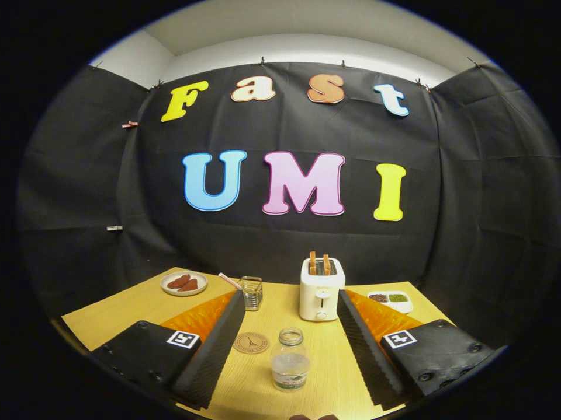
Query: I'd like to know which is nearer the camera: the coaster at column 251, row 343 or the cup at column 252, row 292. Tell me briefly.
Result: Looks like the coaster.
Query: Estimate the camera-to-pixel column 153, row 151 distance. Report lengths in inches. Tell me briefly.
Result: Pixel column 153, row 151 sits about 34.9 in away.
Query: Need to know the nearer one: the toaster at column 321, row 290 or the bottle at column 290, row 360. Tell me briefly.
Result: The bottle is nearer the lens.
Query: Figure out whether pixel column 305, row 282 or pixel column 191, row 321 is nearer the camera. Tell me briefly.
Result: That's pixel column 191, row 321.
